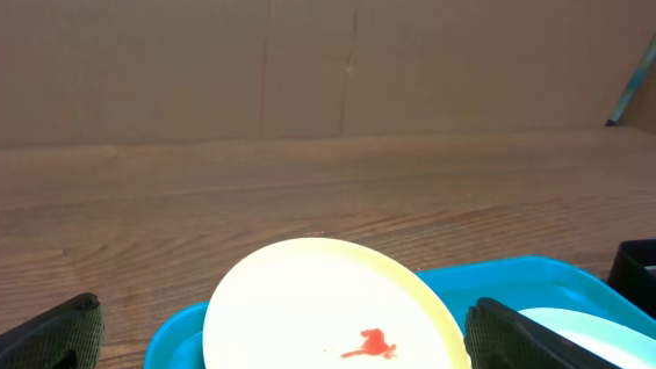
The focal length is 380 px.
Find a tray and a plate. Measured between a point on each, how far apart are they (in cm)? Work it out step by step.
Tray: pixel (528, 282), depth ≈ 37.0 cm
Plate: pixel (326, 319), depth ≈ 29.8 cm
Gap across the image ≈ 20.9 cm
Depth gap = 37.0 − 29.8 = 7.2 cm
Distance = √(gap across the image² + depth gap²) = √(20.9² + 7.2²) = 22.1 cm
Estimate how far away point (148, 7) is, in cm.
51.8
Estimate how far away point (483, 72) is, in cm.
71.1
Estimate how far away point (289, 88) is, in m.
0.63
